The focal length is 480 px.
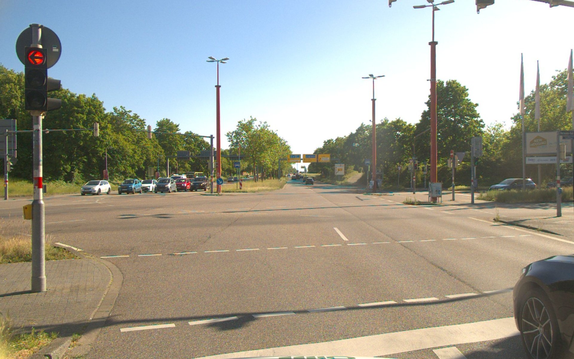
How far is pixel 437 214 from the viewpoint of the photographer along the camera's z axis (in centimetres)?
2054

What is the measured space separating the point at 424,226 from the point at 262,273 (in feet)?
29.8

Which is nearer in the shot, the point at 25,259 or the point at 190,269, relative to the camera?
the point at 190,269

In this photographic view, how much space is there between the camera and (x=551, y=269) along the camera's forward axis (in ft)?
13.0

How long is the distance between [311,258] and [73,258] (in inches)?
184

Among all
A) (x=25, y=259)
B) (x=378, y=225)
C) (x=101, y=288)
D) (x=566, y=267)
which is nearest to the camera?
(x=566, y=267)

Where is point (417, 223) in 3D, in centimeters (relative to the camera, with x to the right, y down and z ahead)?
(439, 156, 1687)

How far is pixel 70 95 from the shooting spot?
211ft

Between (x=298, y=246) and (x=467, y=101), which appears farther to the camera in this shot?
(x=467, y=101)

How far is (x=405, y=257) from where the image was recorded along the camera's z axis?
391 inches

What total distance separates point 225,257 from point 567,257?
681 centimetres

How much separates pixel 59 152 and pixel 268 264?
196ft

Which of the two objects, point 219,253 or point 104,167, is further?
point 104,167

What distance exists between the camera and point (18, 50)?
261 inches

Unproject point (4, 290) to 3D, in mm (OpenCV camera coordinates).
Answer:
(-4062, 1531, 6820)

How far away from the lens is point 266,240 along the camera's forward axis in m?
12.2

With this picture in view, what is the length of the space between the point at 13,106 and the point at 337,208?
67.7 meters

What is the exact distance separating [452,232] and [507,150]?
63.4m

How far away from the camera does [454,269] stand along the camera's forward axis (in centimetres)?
850

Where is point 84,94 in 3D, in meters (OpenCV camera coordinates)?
(-28.20, -10.59, 65.63)

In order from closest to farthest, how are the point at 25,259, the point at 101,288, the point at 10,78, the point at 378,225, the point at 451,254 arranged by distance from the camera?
the point at 101,288 → the point at 25,259 → the point at 451,254 → the point at 378,225 → the point at 10,78

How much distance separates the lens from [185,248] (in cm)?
1082

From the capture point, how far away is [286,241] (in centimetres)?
1197
